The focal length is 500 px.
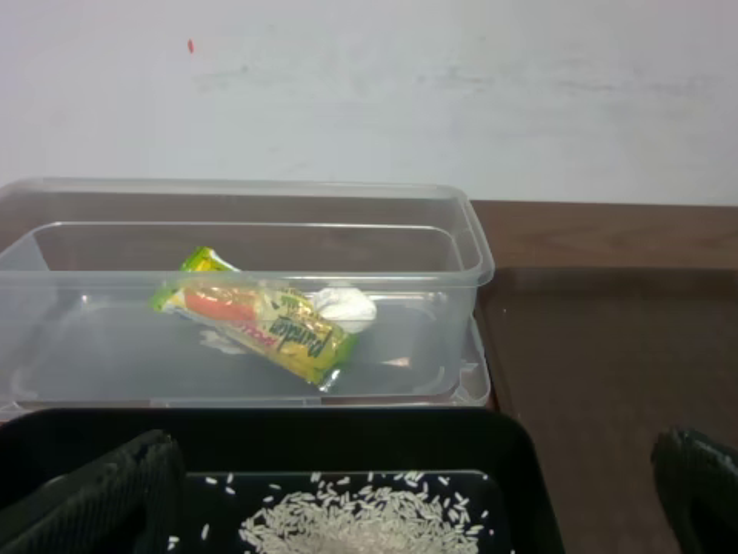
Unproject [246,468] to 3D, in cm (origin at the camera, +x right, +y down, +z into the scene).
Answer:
(-6.6, 10.5, 27.9)

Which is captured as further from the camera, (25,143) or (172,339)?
(25,143)

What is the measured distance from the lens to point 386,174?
594 millimetres

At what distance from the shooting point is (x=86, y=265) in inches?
16.36

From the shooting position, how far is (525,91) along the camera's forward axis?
0.537 metres

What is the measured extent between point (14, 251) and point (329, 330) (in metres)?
0.232

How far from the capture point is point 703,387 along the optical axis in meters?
0.326

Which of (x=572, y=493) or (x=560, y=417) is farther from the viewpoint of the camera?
(x=560, y=417)

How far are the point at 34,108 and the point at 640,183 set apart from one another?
699 mm

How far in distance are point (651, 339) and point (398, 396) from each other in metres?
0.210

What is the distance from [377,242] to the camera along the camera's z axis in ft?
1.308

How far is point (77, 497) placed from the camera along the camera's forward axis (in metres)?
0.072

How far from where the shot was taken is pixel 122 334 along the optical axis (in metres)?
0.295

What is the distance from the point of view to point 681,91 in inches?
20.74

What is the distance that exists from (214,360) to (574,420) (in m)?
0.224

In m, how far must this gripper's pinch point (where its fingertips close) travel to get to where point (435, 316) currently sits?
0.192

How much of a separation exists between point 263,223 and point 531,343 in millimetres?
225

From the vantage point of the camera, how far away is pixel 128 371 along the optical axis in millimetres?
312

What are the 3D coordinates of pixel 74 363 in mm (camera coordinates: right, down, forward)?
(-172, 51, 310)

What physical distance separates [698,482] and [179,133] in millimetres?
601

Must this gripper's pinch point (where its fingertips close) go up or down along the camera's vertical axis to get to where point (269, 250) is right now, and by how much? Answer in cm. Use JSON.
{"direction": "up", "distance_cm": 5.6}

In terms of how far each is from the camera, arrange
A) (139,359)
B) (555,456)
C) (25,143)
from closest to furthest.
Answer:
(555,456), (139,359), (25,143)

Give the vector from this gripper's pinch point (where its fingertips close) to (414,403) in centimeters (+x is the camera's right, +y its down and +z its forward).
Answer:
(2.2, 4.8, 22.5)

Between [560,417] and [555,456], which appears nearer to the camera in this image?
[555,456]

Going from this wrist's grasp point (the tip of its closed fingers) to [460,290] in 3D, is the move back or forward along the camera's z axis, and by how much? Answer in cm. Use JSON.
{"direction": "forward", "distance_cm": 17.4}

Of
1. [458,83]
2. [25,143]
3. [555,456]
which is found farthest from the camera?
[25,143]

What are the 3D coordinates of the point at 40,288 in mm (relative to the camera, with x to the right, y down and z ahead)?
(-168, 6, 272)
